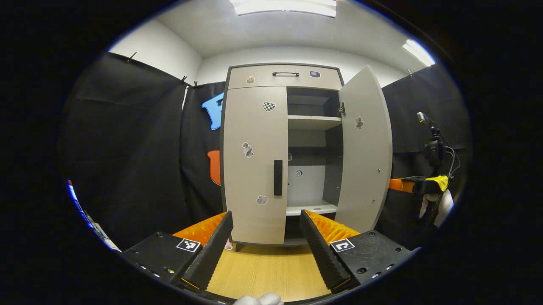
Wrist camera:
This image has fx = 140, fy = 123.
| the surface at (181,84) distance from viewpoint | 32.6in. |
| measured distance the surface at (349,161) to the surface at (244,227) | 20.4in. |
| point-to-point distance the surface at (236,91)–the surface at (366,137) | 19.9in. |
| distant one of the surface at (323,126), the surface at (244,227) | The surface at (323,126). |
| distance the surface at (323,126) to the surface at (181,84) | 45.8in. |
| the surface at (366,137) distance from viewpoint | 12.6in. |
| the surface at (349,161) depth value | 17.1in. |
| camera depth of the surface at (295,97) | 23.5in. |
